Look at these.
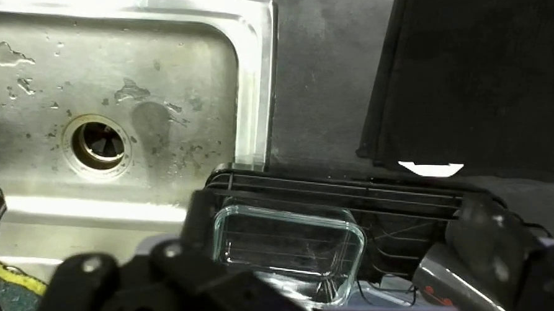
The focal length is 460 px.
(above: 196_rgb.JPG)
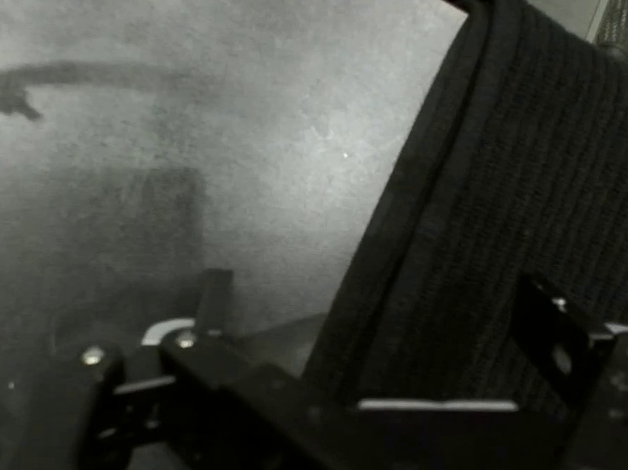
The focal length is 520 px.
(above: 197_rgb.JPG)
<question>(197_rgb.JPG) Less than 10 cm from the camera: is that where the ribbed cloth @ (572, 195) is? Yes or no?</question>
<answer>no</answer>
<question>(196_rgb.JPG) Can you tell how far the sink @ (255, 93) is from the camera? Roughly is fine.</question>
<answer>56 cm</answer>
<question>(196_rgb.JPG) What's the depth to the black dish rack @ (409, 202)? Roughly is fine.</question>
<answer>57 cm</answer>
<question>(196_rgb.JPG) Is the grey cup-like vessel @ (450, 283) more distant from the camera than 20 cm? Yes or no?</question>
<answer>yes</answer>
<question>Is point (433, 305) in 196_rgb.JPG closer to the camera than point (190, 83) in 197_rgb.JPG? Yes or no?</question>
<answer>no</answer>
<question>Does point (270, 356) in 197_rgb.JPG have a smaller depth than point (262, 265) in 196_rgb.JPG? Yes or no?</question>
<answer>yes</answer>
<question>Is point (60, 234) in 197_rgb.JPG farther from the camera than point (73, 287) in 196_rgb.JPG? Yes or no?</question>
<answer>yes</answer>
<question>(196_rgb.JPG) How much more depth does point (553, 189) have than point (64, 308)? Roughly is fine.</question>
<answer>52 cm</answer>
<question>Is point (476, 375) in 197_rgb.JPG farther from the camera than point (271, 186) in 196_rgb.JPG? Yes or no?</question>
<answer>no</answer>
